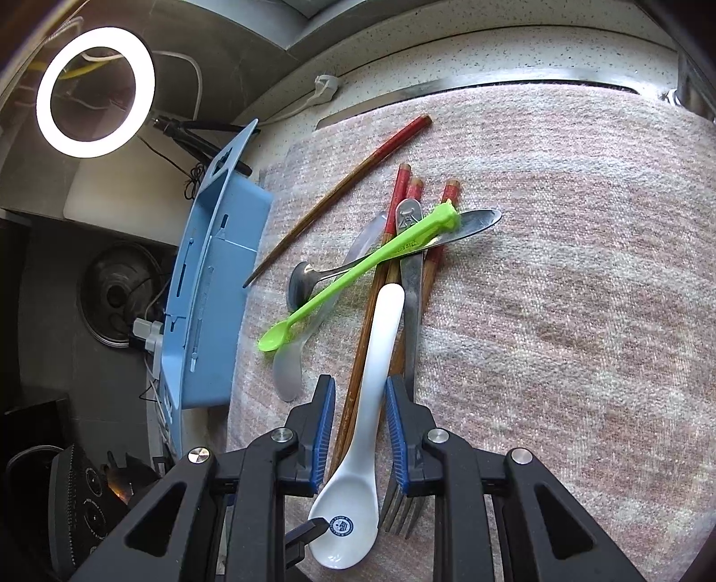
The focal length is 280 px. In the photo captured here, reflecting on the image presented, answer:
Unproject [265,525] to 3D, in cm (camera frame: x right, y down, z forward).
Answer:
(-2.0, 4.6, 4.4)

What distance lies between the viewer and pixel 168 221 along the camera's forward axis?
17.24 inches

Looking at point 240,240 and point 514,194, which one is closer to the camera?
point 514,194

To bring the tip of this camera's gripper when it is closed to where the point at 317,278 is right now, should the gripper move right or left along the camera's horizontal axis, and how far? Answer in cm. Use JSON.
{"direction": "left", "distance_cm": 2.8}

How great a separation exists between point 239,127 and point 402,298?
0.482 meters

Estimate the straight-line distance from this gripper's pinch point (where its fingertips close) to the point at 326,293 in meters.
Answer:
0.059

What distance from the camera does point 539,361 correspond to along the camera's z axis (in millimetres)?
93

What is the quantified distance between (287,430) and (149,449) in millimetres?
1002

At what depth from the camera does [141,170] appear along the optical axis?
36.7 cm

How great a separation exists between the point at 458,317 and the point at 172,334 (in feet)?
1.284

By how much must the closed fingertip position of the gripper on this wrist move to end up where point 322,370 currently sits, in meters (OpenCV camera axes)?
(-0.025, 0.001, 0.044)

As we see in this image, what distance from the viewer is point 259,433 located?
20.9 cm

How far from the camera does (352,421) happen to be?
0.145m

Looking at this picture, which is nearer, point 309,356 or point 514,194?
point 514,194

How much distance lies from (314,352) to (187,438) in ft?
1.508

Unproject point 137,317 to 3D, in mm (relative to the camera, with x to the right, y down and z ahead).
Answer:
(-604, 17, 572)

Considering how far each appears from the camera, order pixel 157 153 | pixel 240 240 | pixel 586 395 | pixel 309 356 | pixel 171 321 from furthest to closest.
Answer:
pixel 157 153 > pixel 171 321 > pixel 240 240 > pixel 309 356 > pixel 586 395

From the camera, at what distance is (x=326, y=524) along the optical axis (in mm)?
114

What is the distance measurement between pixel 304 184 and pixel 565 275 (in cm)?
20.7

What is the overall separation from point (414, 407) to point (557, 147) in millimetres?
137

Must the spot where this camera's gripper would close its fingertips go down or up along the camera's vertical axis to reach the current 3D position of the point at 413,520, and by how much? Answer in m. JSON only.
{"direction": "down", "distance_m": 0.073}

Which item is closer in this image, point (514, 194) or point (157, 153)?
point (514, 194)

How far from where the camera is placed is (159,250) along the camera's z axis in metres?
0.613

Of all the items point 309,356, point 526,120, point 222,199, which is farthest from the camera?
point 222,199

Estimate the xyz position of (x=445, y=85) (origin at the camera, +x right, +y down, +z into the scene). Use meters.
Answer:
(0.075, -0.199, 0.175)

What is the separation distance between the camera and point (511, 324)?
0.342 ft

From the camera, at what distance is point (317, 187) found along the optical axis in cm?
20.6
